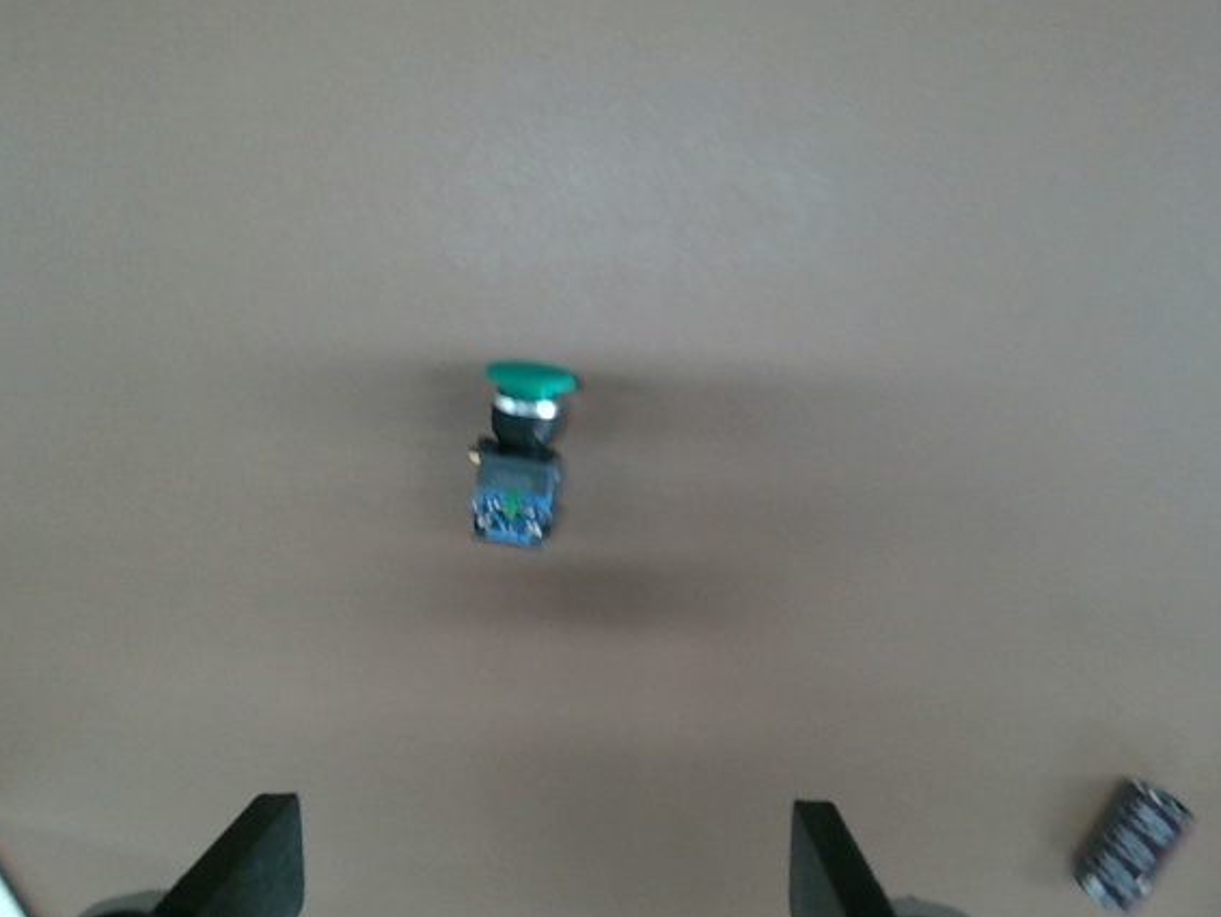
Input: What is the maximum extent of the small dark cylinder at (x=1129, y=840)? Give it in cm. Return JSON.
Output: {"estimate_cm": 6.5}
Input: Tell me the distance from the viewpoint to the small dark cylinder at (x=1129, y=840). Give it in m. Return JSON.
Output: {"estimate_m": 0.417}
